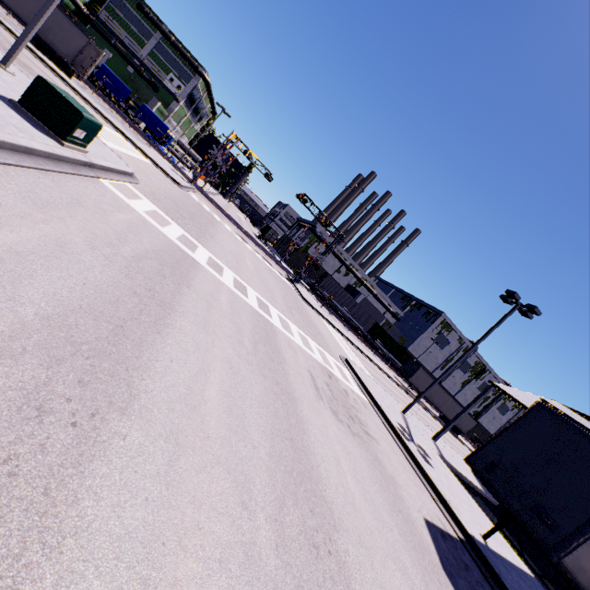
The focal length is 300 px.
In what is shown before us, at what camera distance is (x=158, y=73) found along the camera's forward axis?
167 ft

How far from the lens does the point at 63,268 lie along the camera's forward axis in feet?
15.0

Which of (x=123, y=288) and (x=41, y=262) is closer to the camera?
(x=41, y=262)

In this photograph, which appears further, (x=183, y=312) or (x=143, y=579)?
(x=183, y=312)

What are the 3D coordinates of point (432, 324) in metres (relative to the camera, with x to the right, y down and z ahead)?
(29.14, 6.14, 62.38)

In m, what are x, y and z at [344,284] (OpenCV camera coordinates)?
(11.17, -2.40, 66.81)

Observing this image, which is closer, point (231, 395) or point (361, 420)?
point (231, 395)

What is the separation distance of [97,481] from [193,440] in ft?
4.36

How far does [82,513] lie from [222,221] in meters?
30.5

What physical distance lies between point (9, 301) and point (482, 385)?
86.6 metres

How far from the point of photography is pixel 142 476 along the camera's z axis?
9.66 ft

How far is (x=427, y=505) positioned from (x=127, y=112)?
5595cm

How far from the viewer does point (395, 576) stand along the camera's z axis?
4.86 metres

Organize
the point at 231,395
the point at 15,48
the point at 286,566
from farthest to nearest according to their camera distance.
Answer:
the point at 15,48 > the point at 231,395 > the point at 286,566

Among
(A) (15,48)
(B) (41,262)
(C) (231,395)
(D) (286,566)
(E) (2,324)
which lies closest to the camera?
(E) (2,324)

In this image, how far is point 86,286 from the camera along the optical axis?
4664mm

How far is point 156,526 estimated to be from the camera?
8.77 feet

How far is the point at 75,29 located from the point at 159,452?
1355 inches

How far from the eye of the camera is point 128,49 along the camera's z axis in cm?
4650

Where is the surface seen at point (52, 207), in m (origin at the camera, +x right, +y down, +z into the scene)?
(-4.77, -1.71, 5.79)

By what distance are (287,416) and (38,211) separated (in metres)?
6.20

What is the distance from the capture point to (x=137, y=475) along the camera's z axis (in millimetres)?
2918

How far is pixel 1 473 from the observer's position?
216cm
